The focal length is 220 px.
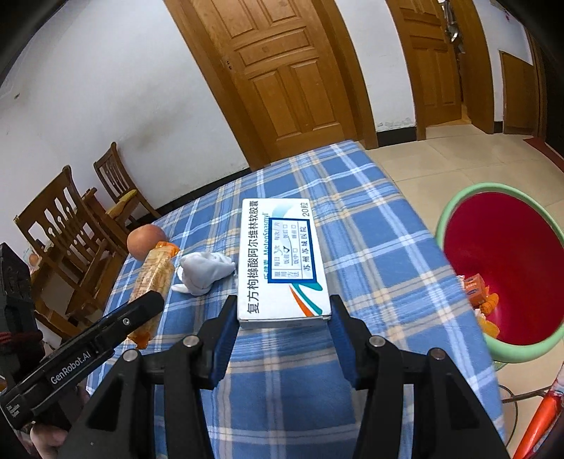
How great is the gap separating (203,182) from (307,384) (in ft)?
5.754

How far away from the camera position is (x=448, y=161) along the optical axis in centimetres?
104.1

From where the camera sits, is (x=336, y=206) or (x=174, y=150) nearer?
(x=336, y=206)

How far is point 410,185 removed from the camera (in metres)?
1.041

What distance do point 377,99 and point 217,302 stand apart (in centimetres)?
156.1

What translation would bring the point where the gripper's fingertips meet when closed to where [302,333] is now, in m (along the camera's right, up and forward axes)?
(0.016, -0.038, 0.046)

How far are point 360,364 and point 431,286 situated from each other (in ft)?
0.428

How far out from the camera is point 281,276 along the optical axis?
116 millimetres

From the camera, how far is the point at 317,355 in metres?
0.157

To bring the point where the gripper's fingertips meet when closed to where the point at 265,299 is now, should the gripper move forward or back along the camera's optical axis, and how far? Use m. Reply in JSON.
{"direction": "back", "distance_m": 0.021}

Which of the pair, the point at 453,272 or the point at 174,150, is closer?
the point at 453,272

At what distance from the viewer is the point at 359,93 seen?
3.644ft

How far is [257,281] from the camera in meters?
0.113

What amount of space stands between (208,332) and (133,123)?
1857 mm

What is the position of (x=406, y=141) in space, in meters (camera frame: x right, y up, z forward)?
(0.951, 0.801, 1.323)

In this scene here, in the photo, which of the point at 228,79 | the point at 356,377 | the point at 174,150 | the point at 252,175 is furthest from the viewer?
the point at 174,150

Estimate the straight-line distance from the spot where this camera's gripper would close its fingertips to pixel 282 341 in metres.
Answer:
0.066

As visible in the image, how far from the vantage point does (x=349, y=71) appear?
1017 millimetres

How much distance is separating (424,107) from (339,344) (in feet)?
5.867

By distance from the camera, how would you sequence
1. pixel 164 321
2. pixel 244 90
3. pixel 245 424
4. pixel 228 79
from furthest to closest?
pixel 244 90 → pixel 228 79 → pixel 164 321 → pixel 245 424

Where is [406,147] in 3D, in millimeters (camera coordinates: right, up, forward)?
(919, 729, 1294)

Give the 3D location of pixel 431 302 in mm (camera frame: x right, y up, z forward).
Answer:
(123, -47, 145)

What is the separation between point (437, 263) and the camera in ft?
0.533

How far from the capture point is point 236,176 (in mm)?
1608

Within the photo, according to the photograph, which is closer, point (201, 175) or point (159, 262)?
point (159, 262)

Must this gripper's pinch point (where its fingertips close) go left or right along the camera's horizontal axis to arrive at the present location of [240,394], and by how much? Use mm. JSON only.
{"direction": "left", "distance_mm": 37}

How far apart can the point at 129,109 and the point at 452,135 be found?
2603 millimetres
